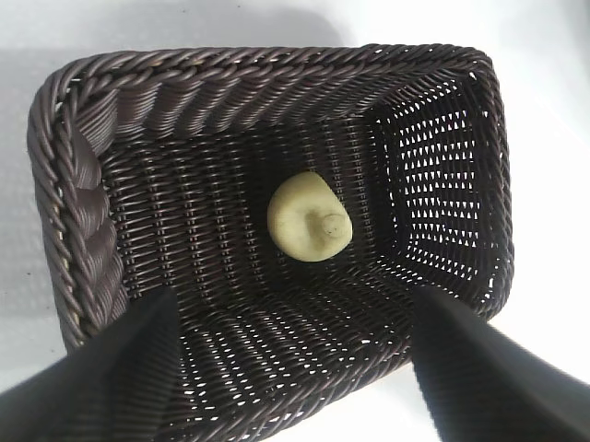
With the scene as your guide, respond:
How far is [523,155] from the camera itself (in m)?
0.486

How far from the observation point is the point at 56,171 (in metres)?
0.186

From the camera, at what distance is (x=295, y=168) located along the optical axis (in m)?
0.340

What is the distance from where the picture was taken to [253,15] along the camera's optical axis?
33.0cm

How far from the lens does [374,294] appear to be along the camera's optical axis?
1.085ft

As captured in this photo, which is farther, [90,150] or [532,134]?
[532,134]

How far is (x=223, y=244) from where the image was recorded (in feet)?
1.031

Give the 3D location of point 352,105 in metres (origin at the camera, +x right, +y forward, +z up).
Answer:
(0.036, 0.332, 0.072)

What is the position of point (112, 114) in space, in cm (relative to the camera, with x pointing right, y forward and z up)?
(-9.0, 22.8, 4.5)

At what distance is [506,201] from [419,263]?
80 millimetres

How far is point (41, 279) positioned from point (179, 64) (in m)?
0.151

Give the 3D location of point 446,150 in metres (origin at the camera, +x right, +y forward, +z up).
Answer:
(0.102, 0.336, 0.041)

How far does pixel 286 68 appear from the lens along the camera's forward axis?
231 mm

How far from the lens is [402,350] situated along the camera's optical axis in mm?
278

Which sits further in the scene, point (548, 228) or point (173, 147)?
point (548, 228)

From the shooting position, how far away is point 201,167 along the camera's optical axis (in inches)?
12.04

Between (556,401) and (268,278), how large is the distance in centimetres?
26.5

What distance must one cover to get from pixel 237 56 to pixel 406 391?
1.061ft

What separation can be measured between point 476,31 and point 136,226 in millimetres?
352

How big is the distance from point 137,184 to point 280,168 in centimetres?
9.7

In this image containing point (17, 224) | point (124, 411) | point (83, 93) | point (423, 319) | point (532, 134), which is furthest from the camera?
point (532, 134)

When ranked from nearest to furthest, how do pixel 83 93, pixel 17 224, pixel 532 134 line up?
1. pixel 83 93
2. pixel 17 224
3. pixel 532 134
